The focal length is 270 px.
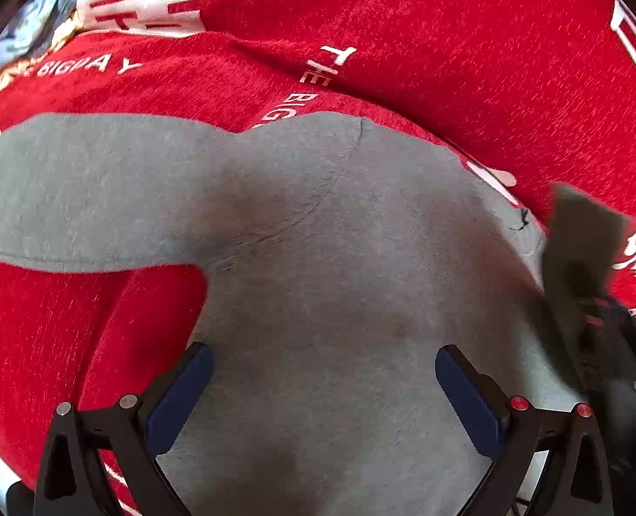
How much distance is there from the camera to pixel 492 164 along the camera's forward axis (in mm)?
264

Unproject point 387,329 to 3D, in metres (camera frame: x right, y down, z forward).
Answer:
(0.037, 0.038, 0.134)

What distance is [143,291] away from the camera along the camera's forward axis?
0.424ft

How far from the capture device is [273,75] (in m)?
0.254

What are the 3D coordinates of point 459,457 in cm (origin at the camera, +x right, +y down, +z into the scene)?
(8.8, 12.3, 11.4)

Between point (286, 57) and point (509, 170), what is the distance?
291 mm

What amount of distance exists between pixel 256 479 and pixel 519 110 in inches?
13.95

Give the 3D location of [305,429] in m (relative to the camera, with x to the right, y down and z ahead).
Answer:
(-0.006, 0.078, 0.104)

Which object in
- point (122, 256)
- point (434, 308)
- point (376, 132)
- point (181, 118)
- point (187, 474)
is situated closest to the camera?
point (187, 474)

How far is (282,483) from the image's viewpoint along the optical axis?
0.090m

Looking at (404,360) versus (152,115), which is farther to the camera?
(152,115)

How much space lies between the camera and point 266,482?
0.089 metres

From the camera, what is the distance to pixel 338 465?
3.92 inches

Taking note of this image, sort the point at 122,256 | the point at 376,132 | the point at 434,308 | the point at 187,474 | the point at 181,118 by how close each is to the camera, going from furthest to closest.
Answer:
the point at 376,132
the point at 181,118
the point at 434,308
the point at 122,256
the point at 187,474

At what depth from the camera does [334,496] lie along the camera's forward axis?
0.092 metres

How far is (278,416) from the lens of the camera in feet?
0.338

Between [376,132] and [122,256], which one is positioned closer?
[122,256]

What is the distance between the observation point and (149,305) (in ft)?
0.410

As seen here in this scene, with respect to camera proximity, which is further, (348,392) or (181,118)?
(181,118)

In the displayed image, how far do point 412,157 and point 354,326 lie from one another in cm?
15.7

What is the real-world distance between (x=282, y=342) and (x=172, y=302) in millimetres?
64

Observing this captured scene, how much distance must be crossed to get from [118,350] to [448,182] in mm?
276

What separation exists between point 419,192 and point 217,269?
0.501 ft
